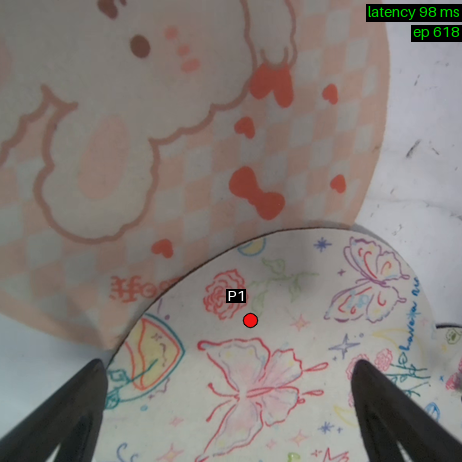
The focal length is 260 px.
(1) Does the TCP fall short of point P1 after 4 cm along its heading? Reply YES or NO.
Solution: NO
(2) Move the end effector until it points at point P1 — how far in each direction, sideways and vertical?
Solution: Correction is 0.7 cm right and 0.3 cm up.
